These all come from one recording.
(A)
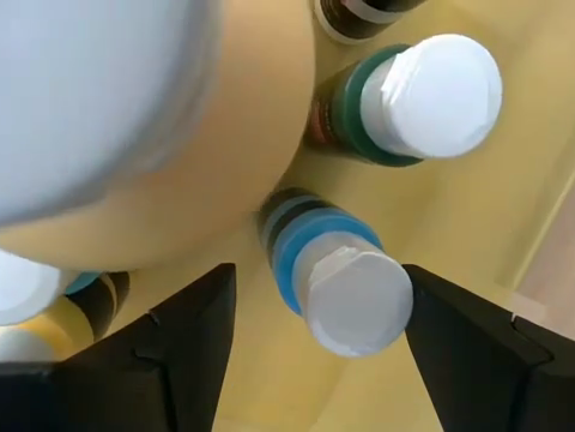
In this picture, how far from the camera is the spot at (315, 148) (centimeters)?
17.5 centimetres

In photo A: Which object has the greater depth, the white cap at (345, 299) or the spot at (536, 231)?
the spot at (536, 231)

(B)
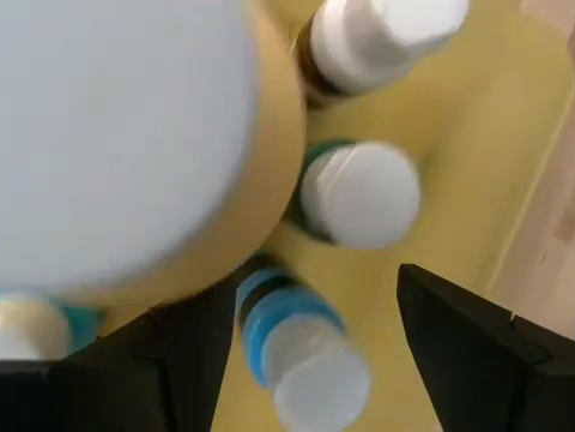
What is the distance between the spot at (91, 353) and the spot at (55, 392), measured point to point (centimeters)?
2.7 centimetres

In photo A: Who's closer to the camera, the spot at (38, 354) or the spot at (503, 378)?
the spot at (503, 378)

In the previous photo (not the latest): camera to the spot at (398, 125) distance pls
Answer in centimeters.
8.6 centimetres

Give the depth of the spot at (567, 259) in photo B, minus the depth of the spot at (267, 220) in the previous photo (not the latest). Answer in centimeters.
9.2 centimetres

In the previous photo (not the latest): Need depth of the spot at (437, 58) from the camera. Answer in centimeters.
8.5 centimetres

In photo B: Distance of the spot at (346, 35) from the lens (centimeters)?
11.0 centimetres

